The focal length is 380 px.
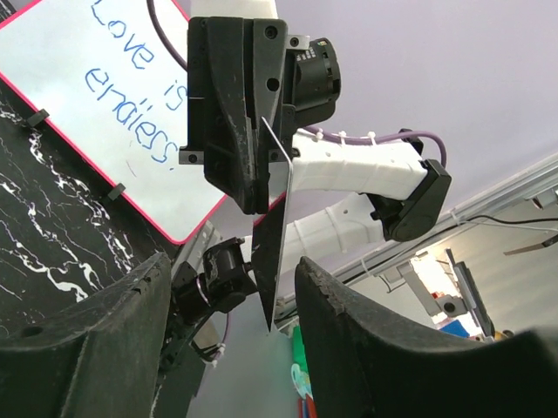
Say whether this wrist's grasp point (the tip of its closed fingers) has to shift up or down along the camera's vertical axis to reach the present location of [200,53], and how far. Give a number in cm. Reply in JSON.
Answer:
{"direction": "up", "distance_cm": 11.7}

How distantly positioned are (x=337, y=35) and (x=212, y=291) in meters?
0.511

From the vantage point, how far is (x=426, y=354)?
0.046 metres

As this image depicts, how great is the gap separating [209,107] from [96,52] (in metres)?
0.431

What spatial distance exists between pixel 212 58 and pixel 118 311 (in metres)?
0.178

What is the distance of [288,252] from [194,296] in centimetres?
15.8

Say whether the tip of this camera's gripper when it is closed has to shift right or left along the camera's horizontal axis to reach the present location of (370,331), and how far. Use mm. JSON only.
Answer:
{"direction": "right", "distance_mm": 36}

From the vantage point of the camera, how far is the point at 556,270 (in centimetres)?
298.3

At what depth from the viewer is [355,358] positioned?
0.070 m

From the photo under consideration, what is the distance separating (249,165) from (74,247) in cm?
37.7

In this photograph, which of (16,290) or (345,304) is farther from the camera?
(16,290)

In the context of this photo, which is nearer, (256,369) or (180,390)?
(180,390)

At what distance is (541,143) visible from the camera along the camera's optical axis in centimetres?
77.4

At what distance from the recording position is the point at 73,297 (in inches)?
16.67

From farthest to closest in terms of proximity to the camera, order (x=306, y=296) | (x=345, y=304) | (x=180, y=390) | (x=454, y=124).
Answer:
(x=454, y=124) > (x=180, y=390) > (x=306, y=296) > (x=345, y=304)

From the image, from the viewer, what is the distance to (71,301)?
0.419 m

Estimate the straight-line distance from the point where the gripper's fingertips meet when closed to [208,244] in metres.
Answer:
0.673

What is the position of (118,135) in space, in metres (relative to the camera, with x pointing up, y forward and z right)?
(0.117, 0.575, -0.256)

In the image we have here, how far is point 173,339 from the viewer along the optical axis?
52.6 cm

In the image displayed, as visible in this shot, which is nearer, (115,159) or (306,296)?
(306,296)

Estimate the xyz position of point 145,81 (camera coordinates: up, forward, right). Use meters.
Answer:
(0.210, 0.598, -0.220)

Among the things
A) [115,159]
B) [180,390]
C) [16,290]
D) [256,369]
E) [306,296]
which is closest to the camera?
[306,296]

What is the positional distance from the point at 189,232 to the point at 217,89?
46.2cm

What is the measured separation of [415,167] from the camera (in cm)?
45.9

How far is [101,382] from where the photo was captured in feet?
0.219

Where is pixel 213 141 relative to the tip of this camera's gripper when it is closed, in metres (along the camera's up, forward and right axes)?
(0.063, 0.094, -0.024)

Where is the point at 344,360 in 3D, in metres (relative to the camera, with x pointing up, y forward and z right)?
(-0.030, 0.076, 0.013)
